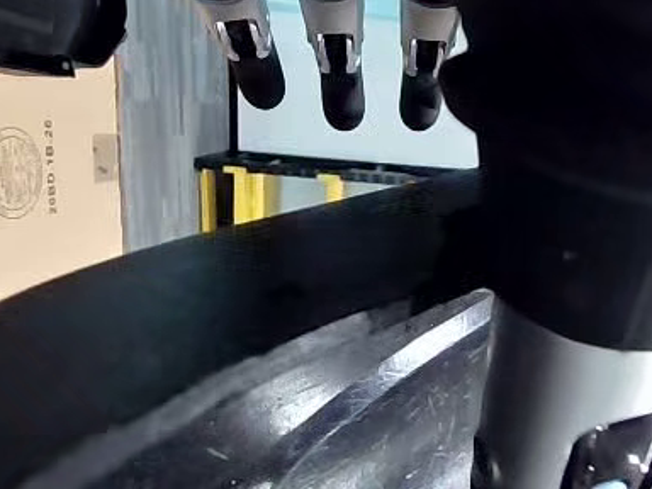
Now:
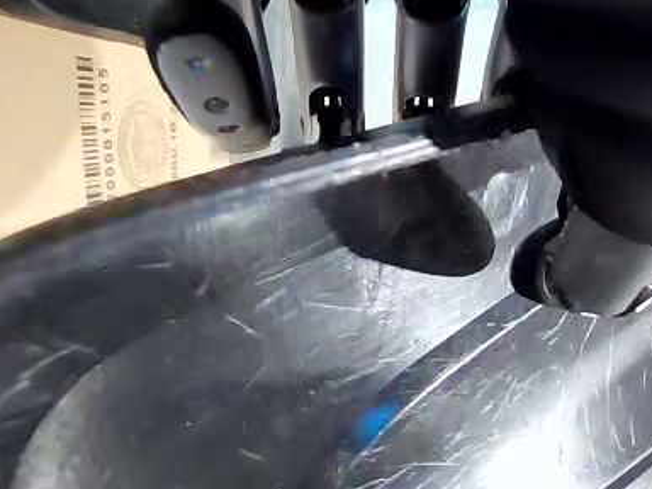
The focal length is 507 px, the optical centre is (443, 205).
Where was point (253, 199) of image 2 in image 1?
moved
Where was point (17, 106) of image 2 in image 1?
out of view
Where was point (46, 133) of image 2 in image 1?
out of view
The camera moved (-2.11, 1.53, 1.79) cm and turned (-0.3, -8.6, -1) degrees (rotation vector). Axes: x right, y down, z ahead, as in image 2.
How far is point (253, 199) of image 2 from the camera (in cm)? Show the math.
Same point in image 1: it moved, so can't triangulate
Depth by eye ≈ 9.9 cm
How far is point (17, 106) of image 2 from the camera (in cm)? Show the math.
Same point in image 1: out of view, so can't triangulate
Depth by eye ≈ 27.4 cm
